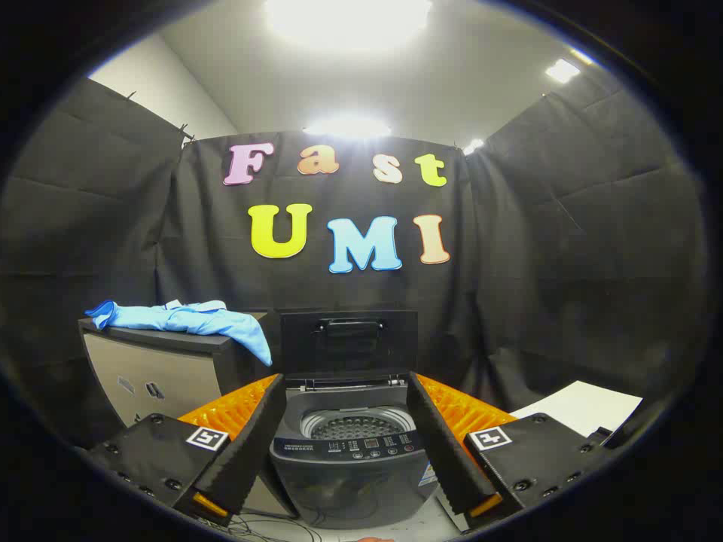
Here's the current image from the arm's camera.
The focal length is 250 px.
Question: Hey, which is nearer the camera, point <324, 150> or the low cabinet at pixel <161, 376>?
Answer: The low cabinet at pixel <161, 376>.

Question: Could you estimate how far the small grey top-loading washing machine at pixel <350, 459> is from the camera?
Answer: Approximately 298 millimeters.

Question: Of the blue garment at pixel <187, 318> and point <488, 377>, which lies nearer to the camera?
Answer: The blue garment at pixel <187, 318>.

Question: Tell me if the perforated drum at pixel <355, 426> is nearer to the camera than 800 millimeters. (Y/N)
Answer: Y.

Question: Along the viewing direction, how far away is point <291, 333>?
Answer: Approximately 588 millimeters.

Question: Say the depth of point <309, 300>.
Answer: Approximately 1168 millimeters.

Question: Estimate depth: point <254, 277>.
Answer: Approximately 1129 millimeters.

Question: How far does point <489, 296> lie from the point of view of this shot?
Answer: Approximately 1218 millimeters.

